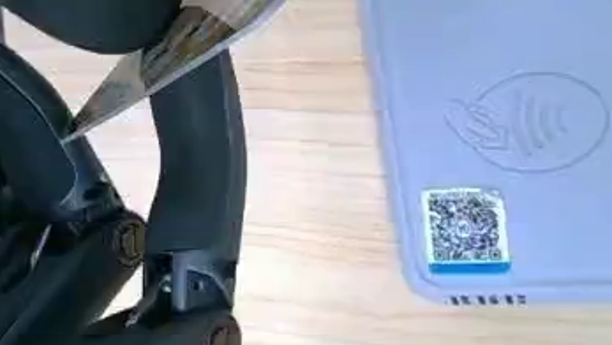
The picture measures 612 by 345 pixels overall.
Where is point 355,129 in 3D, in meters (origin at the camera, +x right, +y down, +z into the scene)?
(0.015, -0.014, 0.253)

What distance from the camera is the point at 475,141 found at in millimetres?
218

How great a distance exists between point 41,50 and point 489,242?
7.39 inches

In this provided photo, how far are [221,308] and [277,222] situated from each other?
13.6 cm

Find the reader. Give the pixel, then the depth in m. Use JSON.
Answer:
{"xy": [549, 62], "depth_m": 0.209}

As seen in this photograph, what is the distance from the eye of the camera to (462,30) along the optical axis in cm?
21.4

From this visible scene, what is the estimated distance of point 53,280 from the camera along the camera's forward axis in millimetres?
127

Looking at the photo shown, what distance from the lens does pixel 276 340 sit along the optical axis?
0.280 metres

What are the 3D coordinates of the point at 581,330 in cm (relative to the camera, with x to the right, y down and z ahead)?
(7.9, 4.7, 24.1)

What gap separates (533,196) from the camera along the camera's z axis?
21.6cm

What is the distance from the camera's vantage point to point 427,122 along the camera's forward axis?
0.723 feet

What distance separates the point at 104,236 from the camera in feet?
0.440

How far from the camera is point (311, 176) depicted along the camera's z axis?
261 mm

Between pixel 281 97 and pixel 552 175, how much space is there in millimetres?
89
